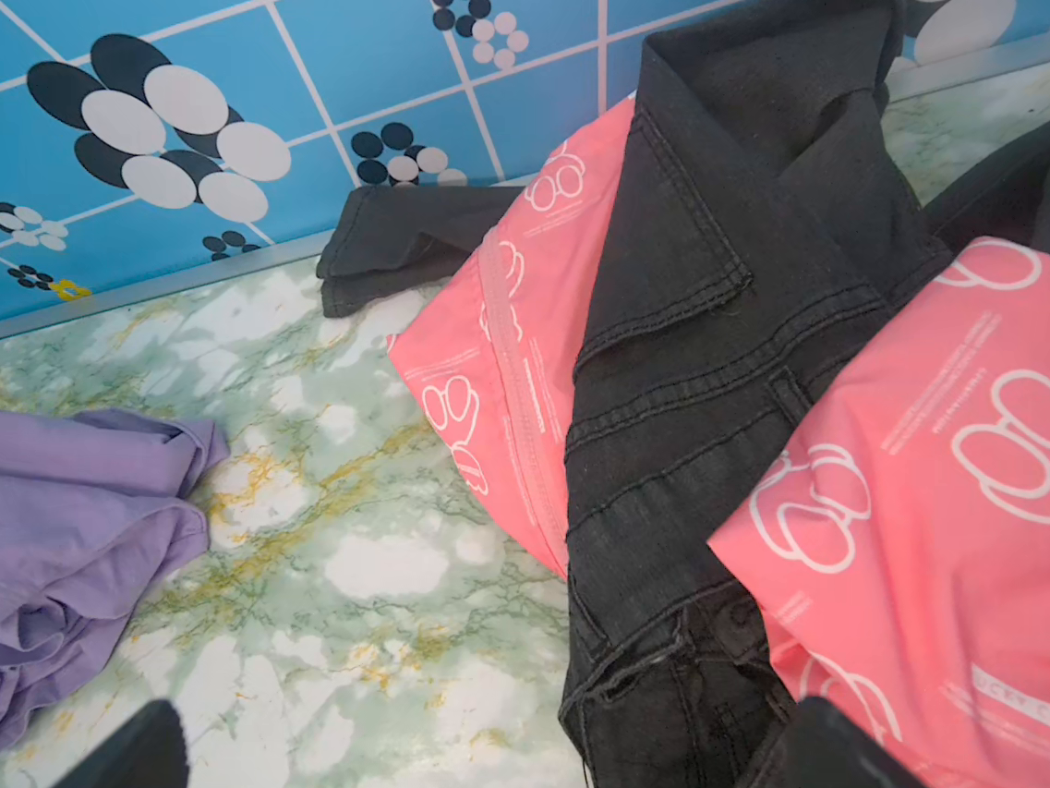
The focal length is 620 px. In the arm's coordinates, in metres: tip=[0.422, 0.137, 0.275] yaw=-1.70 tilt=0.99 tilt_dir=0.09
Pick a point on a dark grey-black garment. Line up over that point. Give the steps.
Dark grey-black garment: pixel (404, 237)
Where the gripper would land: (631, 723)
Error right in the picture ≈ -0.126 m
Error up in the picture ≈ 0.301 m
Picture right, in the arm's axes = (cos(yaw), sin(yaw)) = (cos(-1.70), sin(-1.70)) = (-0.129, -0.992)
Picture up, in the arm's axes = (-sin(yaw), cos(yaw)) = (0.992, -0.129)
Move = error right × picture right + error up × picture up = -0.126 × (-0.129, -0.992) + 0.301 × (0.992, -0.129) = (0.315, 0.086) m
New position = tip + move = (0.422, 0.137) + (0.315, 0.086) = (0.737, 0.223) m
Length of the move = √(0.315² + 0.086²) = 0.327 m
Lined up before the move (within 0.02 m)? 0.327 ≥ 0.02, so no
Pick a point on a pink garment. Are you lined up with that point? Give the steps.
Pink garment: pixel (983, 545)
Where the gripper would land: (631, 723)
Error right in the picture ≈ 0.118 m
Error up in the picture ≈ 0.042 m
Picture right, in the arm's axes = (cos(yaw), sin(yaw)) = (cos(-1.70), sin(-1.70)) = (-0.129, -0.992)
Picture up, in the arm's axes = (-sin(yaw), cos(yaw)) = (0.992, -0.129)
Move = error right × picture right + error up × picture up = 0.118 × (-0.129, -0.992) + 0.042 × (0.992, -0.129) = (0.026, -0.122) m
New position = tip + move = (0.422, 0.137) + (0.026, -0.122) = (0.448, 0.015) m
Length of the move = √(0.026² + (-0.122)²) = 0.125 m
Lined up (within 0.02 m)? 0.125 ≥ 0.02, so no
